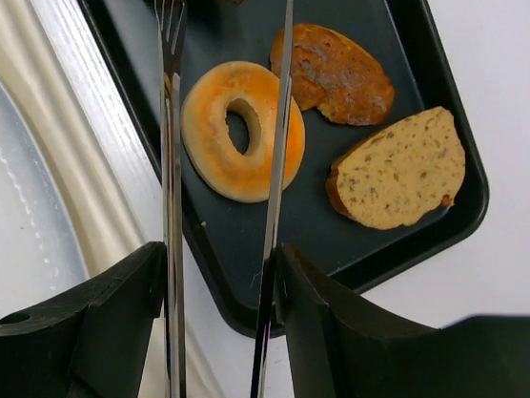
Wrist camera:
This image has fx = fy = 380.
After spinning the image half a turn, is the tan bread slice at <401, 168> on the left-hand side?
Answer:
yes
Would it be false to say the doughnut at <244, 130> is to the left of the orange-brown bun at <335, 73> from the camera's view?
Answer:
no
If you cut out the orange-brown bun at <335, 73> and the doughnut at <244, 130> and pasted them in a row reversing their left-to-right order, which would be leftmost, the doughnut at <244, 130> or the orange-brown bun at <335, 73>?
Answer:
the orange-brown bun
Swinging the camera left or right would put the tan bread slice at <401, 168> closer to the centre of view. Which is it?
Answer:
right
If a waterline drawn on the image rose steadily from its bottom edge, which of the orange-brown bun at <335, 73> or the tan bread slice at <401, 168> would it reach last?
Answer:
the orange-brown bun
